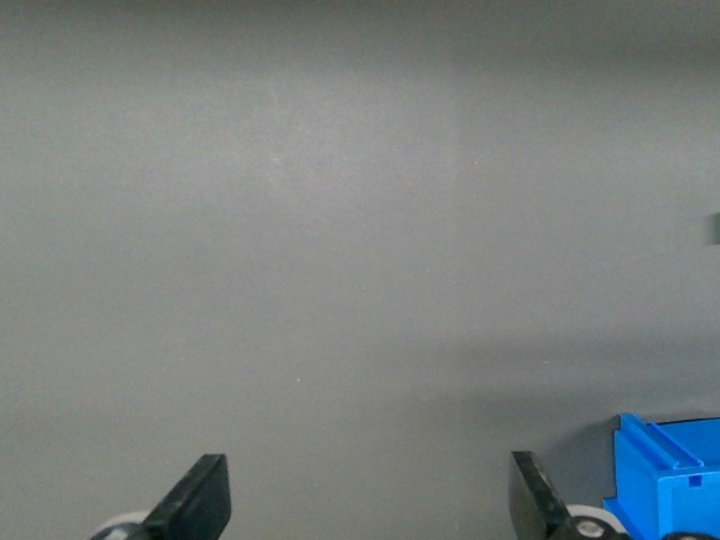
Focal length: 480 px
What is the projected distance from the fingertips to the blue bin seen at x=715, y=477 along the approach direction?
1: 189 millimetres
2: 285 millimetres
3: 648 millimetres
4: 430 millimetres
Answer: 2: 285 millimetres
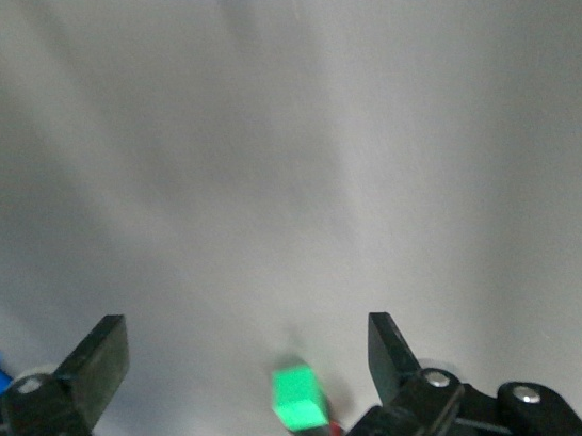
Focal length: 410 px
What is the projected distance from the fingertips to the green cube along the approach direction?
1: 172 millimetres
2: 93 millimetres
Answer: 1: 172 millimetres
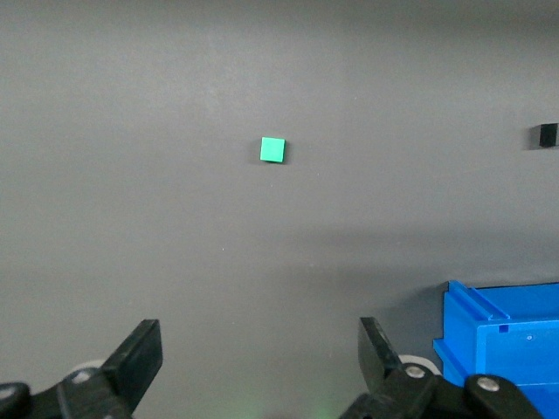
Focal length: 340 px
What is the projected distance from the fingertips to the blue bin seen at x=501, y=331 along the approach direction?
1: 287 millimetres
2: 1116 millimetres
3: 146 millimetres
4: 566 millimetres
Answer: 1: 287 millimetres
